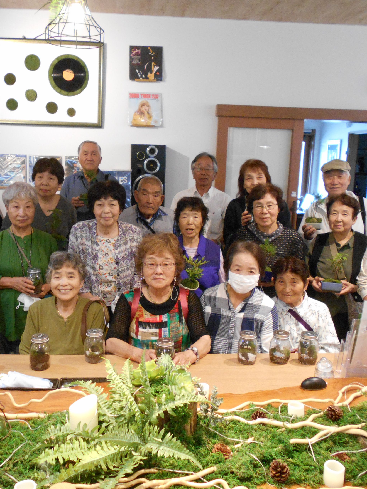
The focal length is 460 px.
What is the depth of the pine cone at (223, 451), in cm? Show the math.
Edges: (213, 445), (232, 455)
True size ≈ 6.1 cm
Size in pixels = √((232 - 213)² + (455 - 445)²) = 21 px
Depth = focal length × true size / size in pixels = 460 × 6.1 / 21 = 133.6 cm
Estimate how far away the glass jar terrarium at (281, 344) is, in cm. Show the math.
Edges: (281, 329), (279, 364)
True size ≈ 15.4 cm
Size in pixels = √((281 - 279)² + (364 - 329)²) = 35 px
Depth = focal length × true size / size in pixels = 460 × 15.4 / 35 = 202.4 cm
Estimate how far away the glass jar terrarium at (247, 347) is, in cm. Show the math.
Edges: (247, 330), (247, 364)
True size ≈ 15.2 cm
Size in pixels = 364 - 330 = 34 px
Depth = focal length × true size / size in pixels = 460 × 15.2 / 34 = 205.6 cm
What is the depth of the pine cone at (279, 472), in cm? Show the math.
Edges: (277, 460), (277, 482)
True size ≈ 6.0 cm
Size in pixels = 482 - 460 = 22 px
Depth = focal length × true size / size in pixels = 460 × 6.0 / 22 = 125.5 cm
